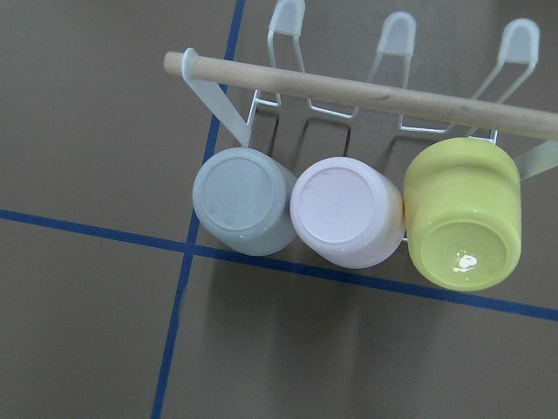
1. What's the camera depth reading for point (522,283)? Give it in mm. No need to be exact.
356
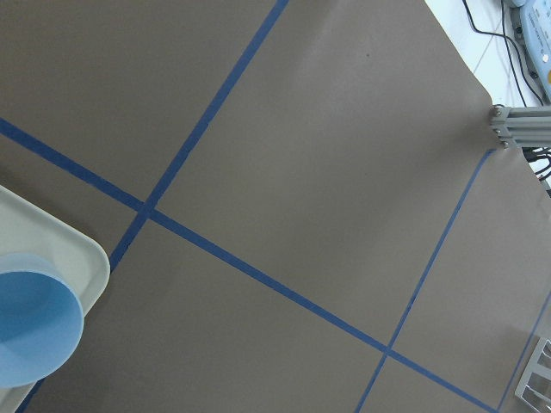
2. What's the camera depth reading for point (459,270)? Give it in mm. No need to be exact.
632
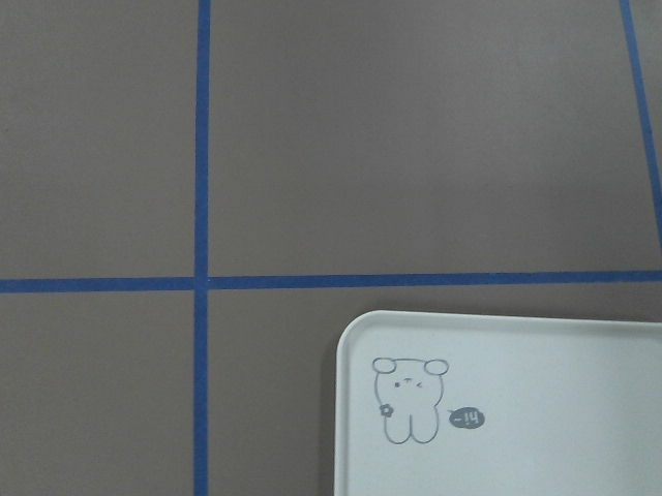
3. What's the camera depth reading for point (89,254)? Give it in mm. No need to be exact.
353
